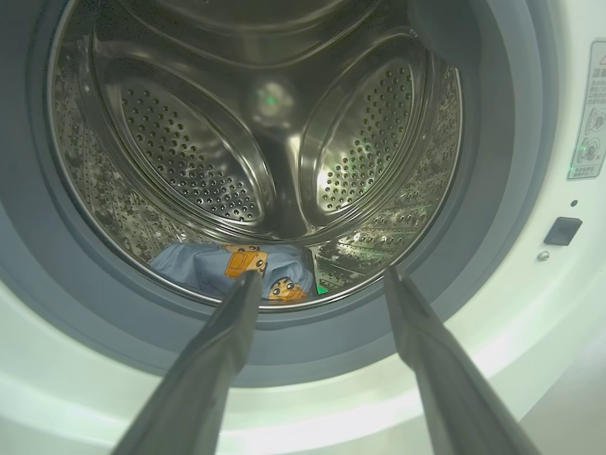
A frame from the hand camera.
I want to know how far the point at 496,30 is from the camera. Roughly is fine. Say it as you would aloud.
Thirteen centimetres

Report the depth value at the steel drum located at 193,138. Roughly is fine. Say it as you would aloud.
Forty-eight centimetres

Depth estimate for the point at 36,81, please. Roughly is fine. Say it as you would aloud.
Eighteen centimetres

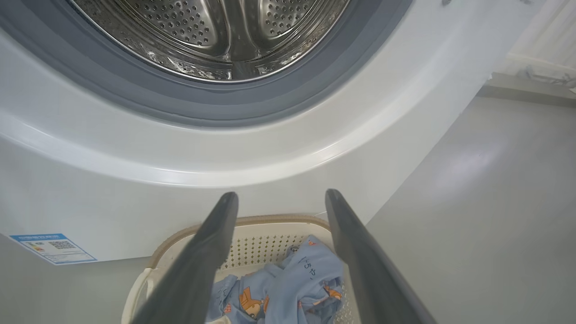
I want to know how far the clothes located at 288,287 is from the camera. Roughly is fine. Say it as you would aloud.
Twenty-eight centimetres

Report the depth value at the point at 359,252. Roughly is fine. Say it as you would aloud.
Seven centimetres

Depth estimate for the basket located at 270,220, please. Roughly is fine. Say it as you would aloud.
Thirty-five centimetres

